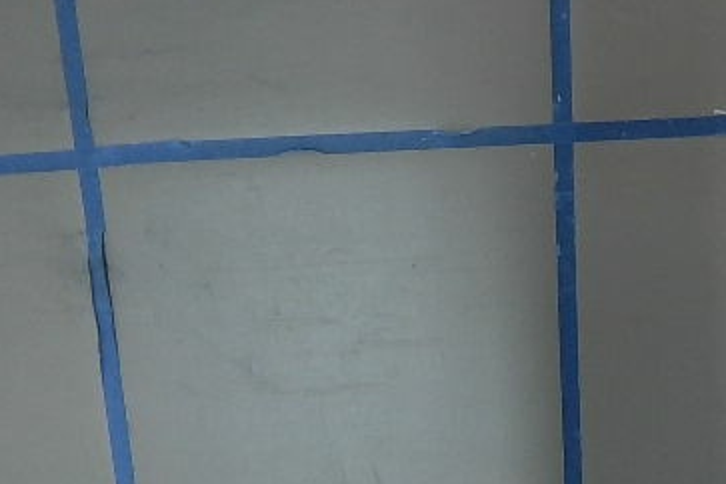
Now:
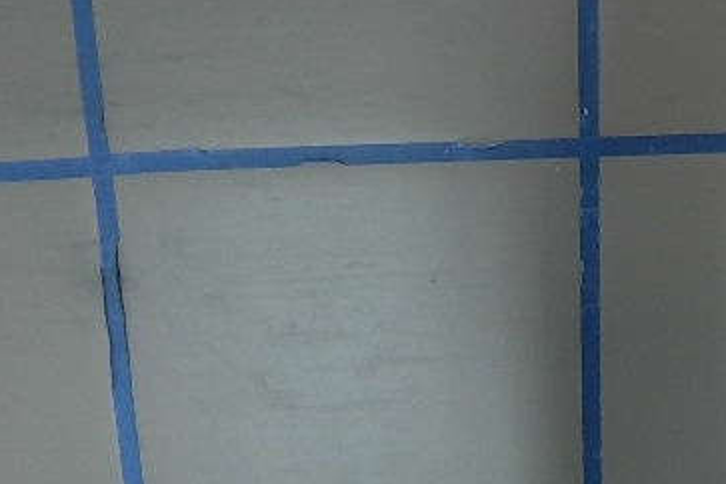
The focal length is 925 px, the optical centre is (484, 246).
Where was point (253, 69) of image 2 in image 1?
[233, 61]
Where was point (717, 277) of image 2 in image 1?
[690, 258]
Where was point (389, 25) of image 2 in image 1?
[365, 16]
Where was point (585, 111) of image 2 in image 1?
[558, 97]
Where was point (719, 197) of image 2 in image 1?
[690, 179]
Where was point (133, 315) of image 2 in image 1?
[120, 303]
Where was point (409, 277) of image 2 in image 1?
[389, 262]
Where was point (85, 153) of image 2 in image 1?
[70, 146]
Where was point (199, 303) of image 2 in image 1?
[184, 291]
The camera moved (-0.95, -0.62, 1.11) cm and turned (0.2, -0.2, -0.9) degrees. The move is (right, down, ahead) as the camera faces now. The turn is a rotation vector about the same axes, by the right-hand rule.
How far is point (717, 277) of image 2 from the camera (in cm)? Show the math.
Same point in image 1: (690, 258)
Lens distortion: small
With the camera's turn undone = (690, 258) rotated by (-0.2, 0.2, 0.9) degrees = (693, 265)
Disparity in x = 693 - 717 = -24 px
Pixels from centre = 693 - 484 = 209 px
Depth = (focal length * move right - pixels from centre * move ahead) / disparity = (925 * (-0.95) - 209 * 1.11) / (-24) = (-878.75 - 231.99) / (-24) = -1110.74 / (-24) = 46.3 cm
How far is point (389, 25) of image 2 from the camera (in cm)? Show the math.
Same point in image 1: (365, 16)
Lens distortion: small
With the camera's turn undone = (365, 16) rotated by (-0.2, 0.2, 0.9) degrees = (372, 18)
Disparity in x = 372 - 389 = -17 px
Pixels from centre = 372 - 484 = -112 px
Depth = (focal length * move right - pixels from centre * move ahead) / disparity = (925 * (-0.95) - (-112) * 1.11) / (-17) = (-878.75 - (-124.32)) / (-17) = -754.43 / (-17) = 44.4 cm
